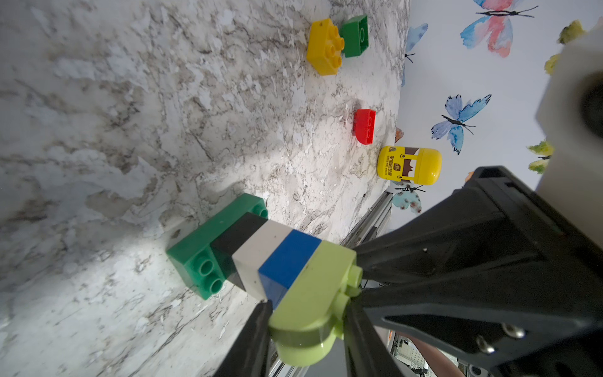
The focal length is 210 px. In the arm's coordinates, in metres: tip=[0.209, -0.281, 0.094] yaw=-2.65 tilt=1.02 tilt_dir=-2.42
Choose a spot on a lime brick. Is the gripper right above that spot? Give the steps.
Lime brick: pixel (313, 293)
Where the gripper would land: (248, 283)
Offset right in the image ≈ -0.003 m
Offset up in the image ≈ 0.014 m (as if seen from straight overhead; perspective puts the point's pixel below the landing spot)
Image right, in the arm's axes = (cos(yaw), sin(yaw)) = (cos(-2.65), sin(-2.65)) = (-0.882, -0.472)
Image up, in the arm's axes = (-sin(yaw), cos(yaw)) = (0.472, -0.882)
Move = offset right · image right + offset up · image up = -0.003 · (-0.882, -0.472) + 0.014 · (0.472, -0.882) = (0.009, -0.011) m
New position = tip + move = (0.209, -0.281) + (0.009, -0.011) = (0.218, -0.292) m
Length of the move = √(0.009² + (-0.011)²) = 0.014 m
Lined up (within 0.02 m)? 0.014 < 0.02, so yes
